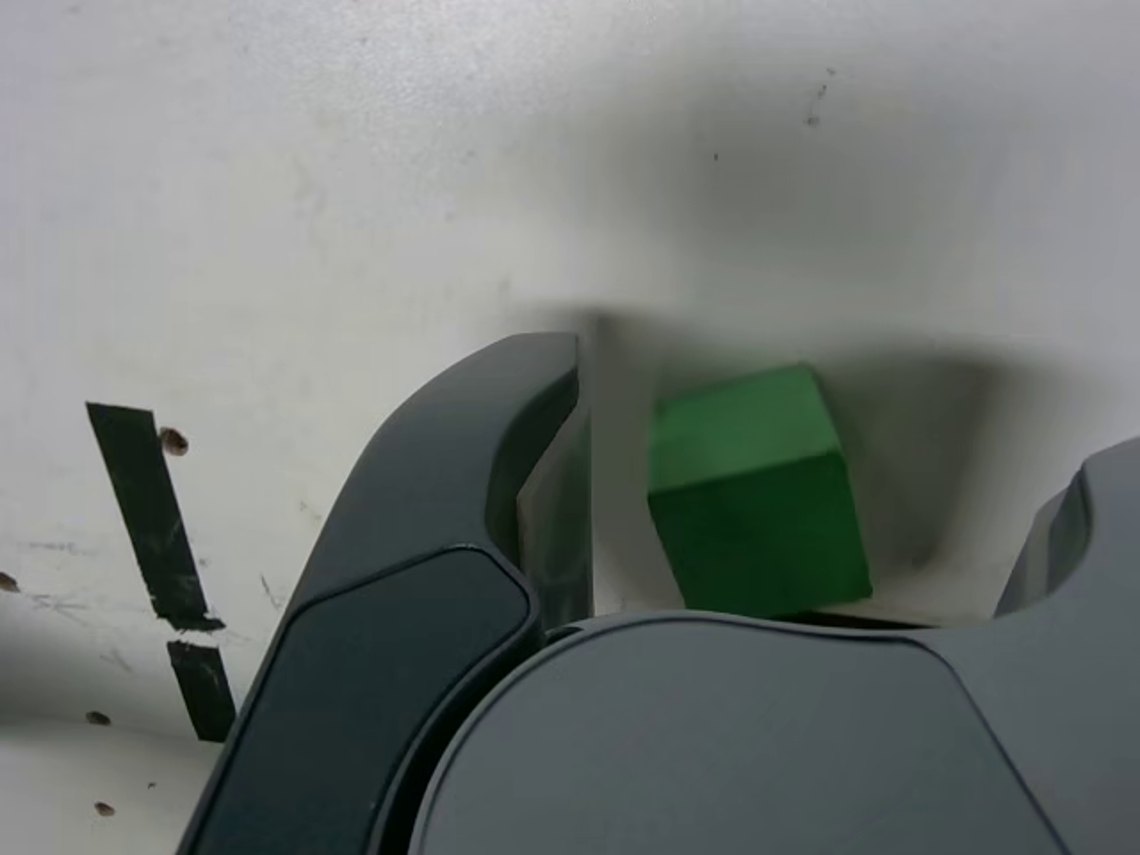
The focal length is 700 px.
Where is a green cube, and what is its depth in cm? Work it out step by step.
Location: (750, 490)
Opposite edges: (654, 521), (847, 477)
Size in pixels = sqrt((847 - 654)^2 + (521 - 477)^2) = 198 px
Physical size ≈ 3.8 cm
Depth = focal length * physical size / size in pixels = 700 * 3.8 / 198 = 13.4 cm
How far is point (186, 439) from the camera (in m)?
0.192
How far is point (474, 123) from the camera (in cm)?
14.2
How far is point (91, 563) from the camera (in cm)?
22.1
